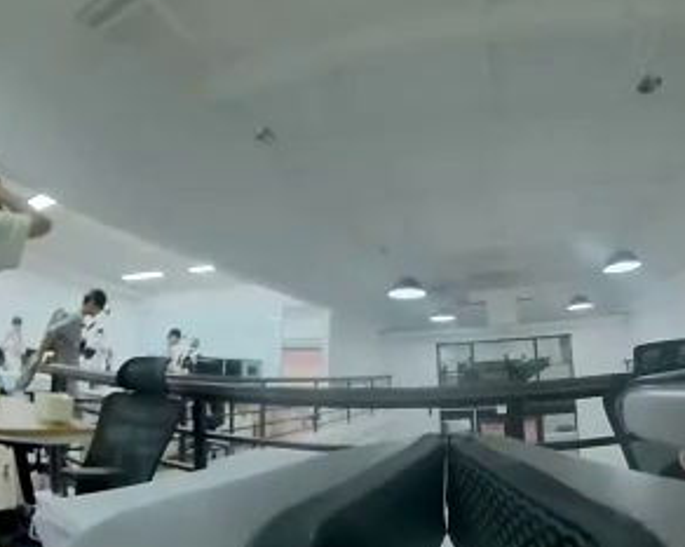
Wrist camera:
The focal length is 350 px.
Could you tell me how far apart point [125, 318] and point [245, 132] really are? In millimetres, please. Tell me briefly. The distance from point [125, 318] to point [245, 132] is 3840 millimetres.
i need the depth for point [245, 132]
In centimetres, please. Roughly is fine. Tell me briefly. The depth of point [245, 132] is 373 centimetres.
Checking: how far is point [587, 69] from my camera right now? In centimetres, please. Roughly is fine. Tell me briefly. The z-distance from the camera to point [587, 69] is 210 centimetres.
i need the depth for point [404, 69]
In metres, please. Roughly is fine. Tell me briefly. Point [404, 69] lies at roughly 2.70 metres from the camera.
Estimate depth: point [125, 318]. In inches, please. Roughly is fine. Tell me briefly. In camera coordinates, point [125, 318] has a depth of 223 inches.
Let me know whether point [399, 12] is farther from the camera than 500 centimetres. No.
